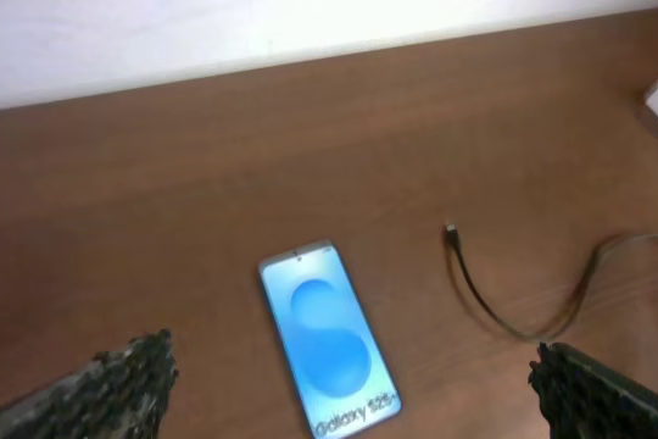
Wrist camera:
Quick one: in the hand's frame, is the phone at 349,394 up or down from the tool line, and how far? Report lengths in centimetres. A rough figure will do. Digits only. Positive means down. 19
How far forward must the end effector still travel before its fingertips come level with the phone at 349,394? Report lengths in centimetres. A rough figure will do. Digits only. 15
